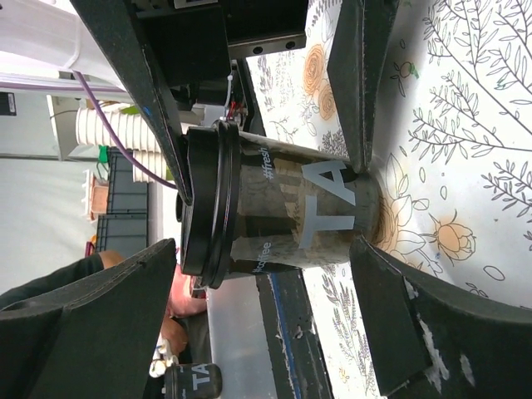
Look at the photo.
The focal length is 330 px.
After a 0.03 m push forward along its pointing axis, is the end effector still shy of the cup at (291, 213)? Return a boolean. Answer: False
If the gripper were to line up with the cup at (291, 213), would it shift left or right? Answer: Right
